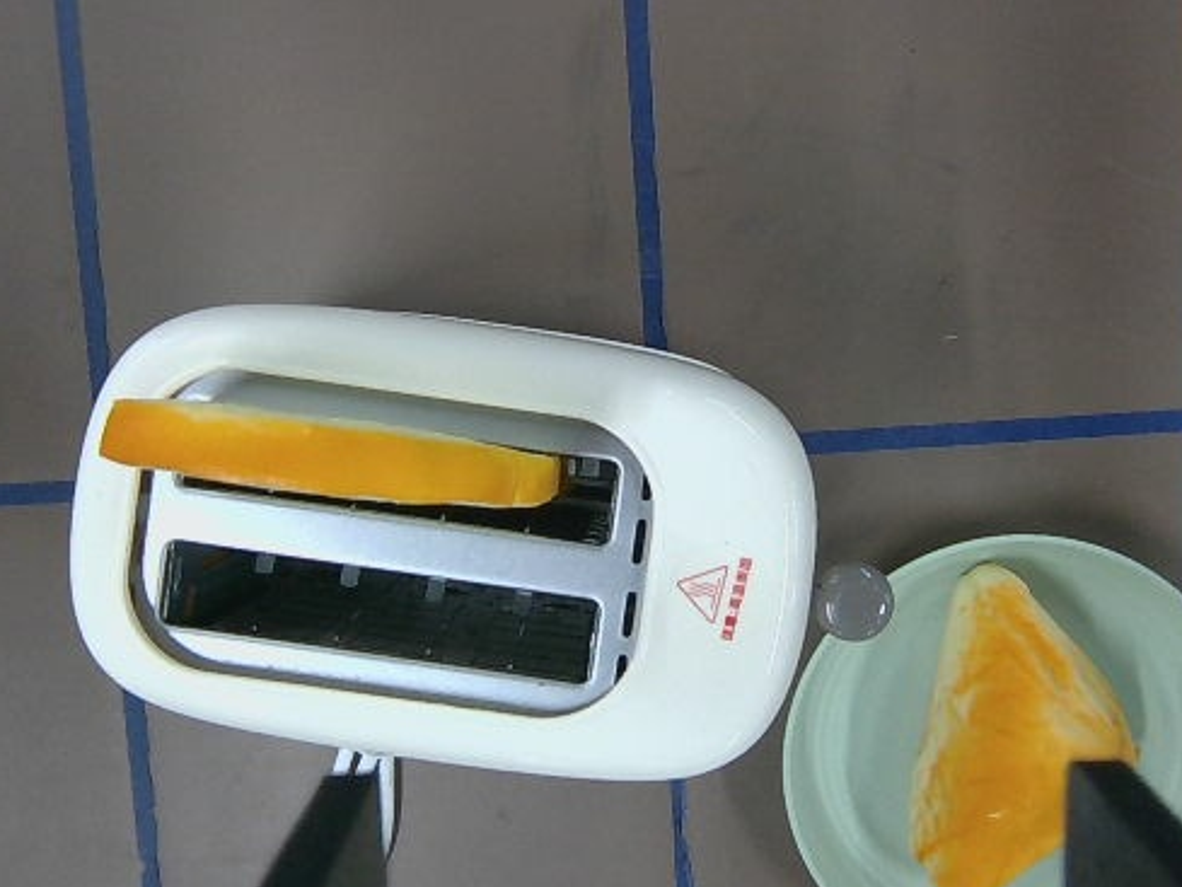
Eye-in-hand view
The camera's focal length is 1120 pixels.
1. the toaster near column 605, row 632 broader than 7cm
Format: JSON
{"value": true}
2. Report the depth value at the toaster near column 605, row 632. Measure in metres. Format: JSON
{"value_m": 0.333}
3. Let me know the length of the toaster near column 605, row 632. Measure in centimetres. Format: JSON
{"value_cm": 21.9}
